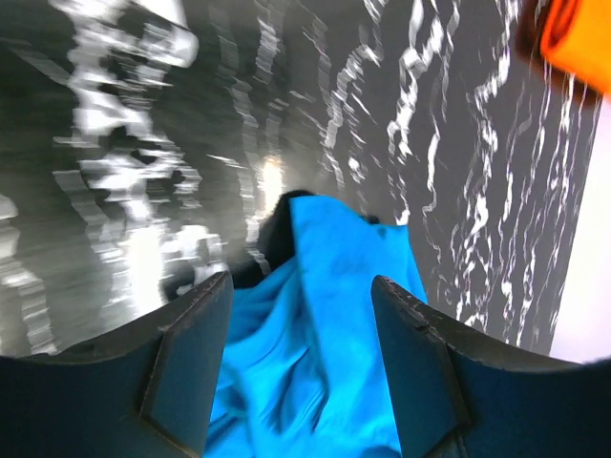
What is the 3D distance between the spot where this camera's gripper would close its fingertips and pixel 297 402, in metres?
0.11

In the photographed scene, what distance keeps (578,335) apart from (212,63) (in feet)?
2.31

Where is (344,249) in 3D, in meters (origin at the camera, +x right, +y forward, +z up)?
(0.026, 0.264, -0.012)

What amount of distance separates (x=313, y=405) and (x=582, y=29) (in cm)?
43.6

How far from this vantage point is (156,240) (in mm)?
222

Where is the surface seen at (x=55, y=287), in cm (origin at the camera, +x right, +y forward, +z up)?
(-13.5, 19.9, -3.0)

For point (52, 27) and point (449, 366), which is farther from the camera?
point (52, 27)

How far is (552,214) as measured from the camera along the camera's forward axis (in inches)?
19.78

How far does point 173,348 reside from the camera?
83 mm

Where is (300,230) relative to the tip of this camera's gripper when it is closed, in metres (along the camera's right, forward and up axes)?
(-0.003, 0.105, 0.021)

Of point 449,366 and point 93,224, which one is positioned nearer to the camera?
point 449,366

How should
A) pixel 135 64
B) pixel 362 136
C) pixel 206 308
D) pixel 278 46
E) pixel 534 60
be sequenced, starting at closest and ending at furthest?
pixel 206 308, pixel 135 64, pixel 278 46, pixel 362 136, pixel 534 60

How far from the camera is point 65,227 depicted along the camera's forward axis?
194 millimetres

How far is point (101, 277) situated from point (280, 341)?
0.367 ft

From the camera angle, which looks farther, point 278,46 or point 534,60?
point 534,60

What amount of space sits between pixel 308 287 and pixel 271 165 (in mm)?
85

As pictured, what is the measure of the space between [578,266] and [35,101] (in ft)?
2.34

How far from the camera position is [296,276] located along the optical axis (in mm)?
254

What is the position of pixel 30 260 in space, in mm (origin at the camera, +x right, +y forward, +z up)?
(-142, 189, -14)

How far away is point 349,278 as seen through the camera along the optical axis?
0.26m

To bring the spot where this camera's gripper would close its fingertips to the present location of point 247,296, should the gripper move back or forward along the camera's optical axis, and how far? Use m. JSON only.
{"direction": "forward", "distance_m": 0.102}

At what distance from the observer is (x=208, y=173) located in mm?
229

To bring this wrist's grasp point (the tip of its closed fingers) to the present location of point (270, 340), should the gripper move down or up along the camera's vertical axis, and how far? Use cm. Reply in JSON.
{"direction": "down", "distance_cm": 4.8}

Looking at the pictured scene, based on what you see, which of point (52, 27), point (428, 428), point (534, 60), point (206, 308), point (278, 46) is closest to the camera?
point (428, 428)

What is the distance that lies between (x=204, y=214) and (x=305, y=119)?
0.10 m

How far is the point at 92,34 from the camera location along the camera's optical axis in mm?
180

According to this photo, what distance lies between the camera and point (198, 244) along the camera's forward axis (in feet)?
0.78
